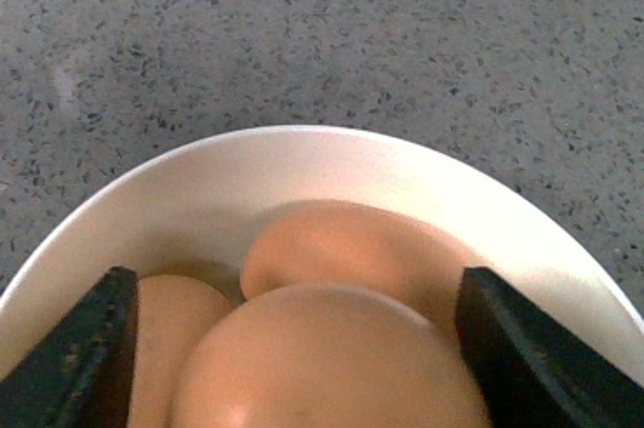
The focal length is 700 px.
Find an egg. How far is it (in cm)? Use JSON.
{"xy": [329, 420], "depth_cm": 7.0}
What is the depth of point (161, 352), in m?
0.113
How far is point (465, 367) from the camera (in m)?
0.081
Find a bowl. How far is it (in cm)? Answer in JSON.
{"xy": [190, 209], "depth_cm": 13.1}
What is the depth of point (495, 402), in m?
0.087
